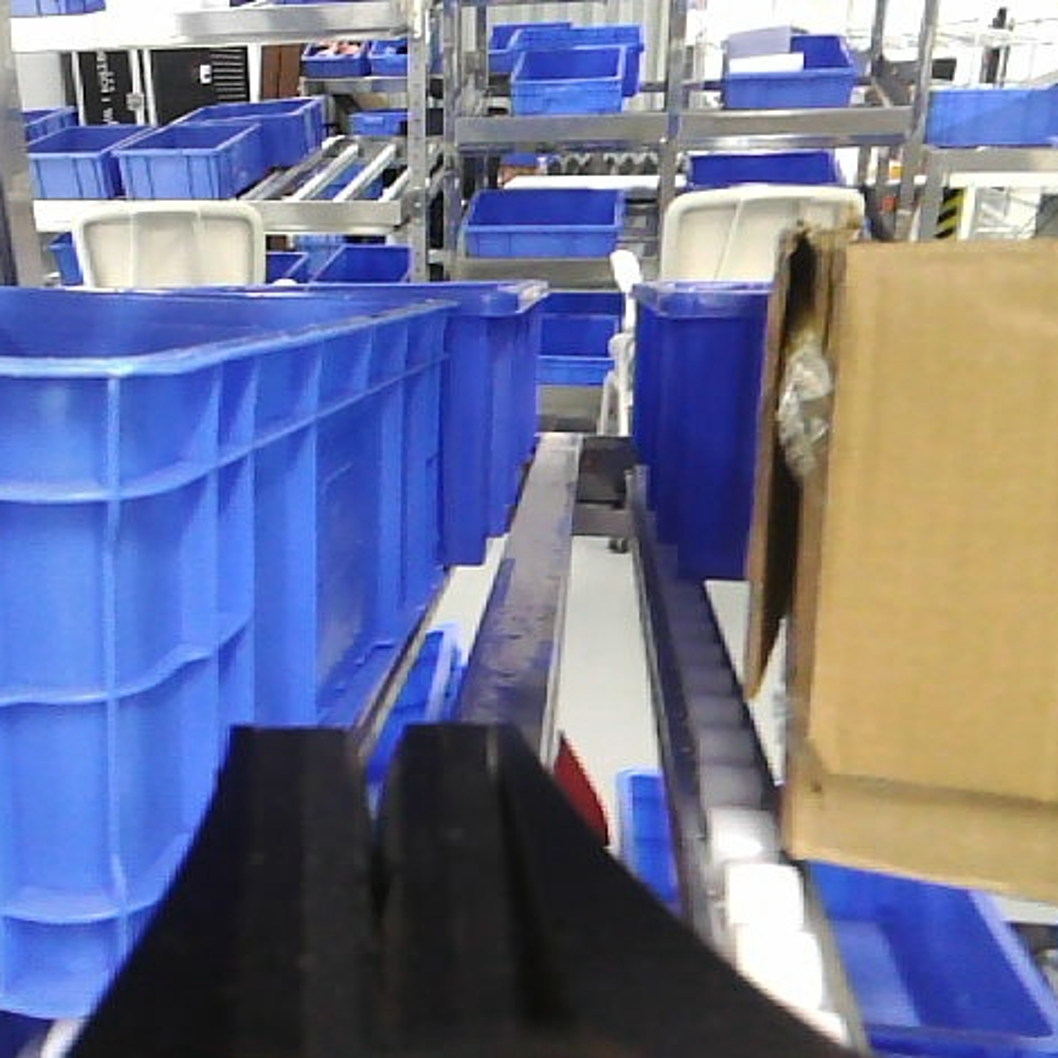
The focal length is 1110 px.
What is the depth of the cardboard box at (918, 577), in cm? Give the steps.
Physical size ~ 18.4 cm
Opposite edges: (918, 246), (918, 874)
Apparent size = 874 - 246 = 628 px
Distance from the camera = focal length * physical size / apparent size = 1110 * 18.4 / 628 = 32.5 cm
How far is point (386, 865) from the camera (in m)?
0.09
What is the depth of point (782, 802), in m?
0.36
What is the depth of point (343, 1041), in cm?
7.1
